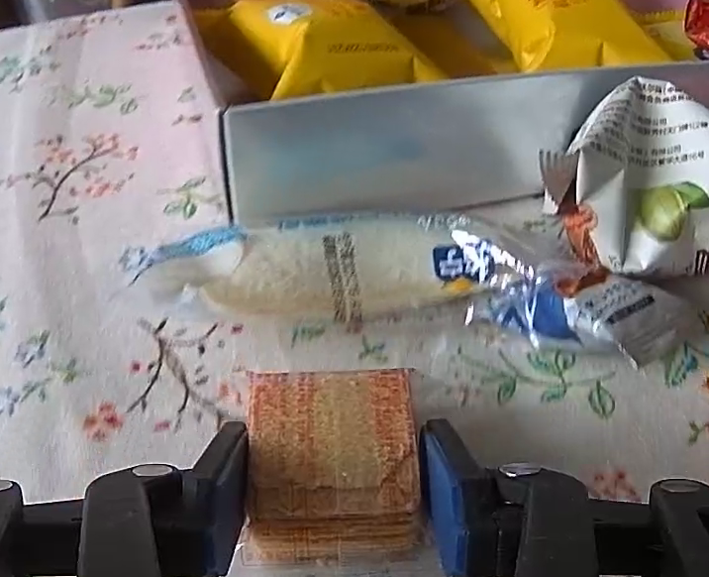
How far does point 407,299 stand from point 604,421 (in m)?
0.060

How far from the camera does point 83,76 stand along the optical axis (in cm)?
31.0

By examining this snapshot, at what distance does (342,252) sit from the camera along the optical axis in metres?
0.188

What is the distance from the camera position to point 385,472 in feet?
0.432

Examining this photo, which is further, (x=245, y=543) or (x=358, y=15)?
(x=358, y=15)

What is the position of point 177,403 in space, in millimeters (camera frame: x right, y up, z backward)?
(-44, -29, -181)

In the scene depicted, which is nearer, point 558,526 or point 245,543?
point 558,526

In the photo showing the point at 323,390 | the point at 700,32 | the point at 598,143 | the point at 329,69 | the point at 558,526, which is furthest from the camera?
the point at 700,32

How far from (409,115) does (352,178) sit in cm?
2.5

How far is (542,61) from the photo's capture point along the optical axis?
0.247m

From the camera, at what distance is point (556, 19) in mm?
252

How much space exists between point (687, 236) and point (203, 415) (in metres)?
0.131

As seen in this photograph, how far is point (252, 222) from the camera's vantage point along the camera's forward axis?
21.5cm

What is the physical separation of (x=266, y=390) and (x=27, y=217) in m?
0.138

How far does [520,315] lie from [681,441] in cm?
5.4

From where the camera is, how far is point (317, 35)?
0.224m

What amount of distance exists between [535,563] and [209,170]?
206mm

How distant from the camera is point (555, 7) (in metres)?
0.257

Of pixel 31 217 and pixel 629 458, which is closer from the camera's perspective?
pixel 629 458

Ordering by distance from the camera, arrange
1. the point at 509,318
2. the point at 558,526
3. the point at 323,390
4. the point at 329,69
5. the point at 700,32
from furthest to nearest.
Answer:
the point at 700,32
the point at 329,69
the point at 509,318
the point at 323,390
the point at 558,526

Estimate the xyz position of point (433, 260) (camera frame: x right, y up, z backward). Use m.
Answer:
(0.021, 0.007, -0.195)

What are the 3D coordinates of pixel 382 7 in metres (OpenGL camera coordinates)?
(0.013, 0.127, -0.318)

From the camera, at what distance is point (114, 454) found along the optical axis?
16.9cm
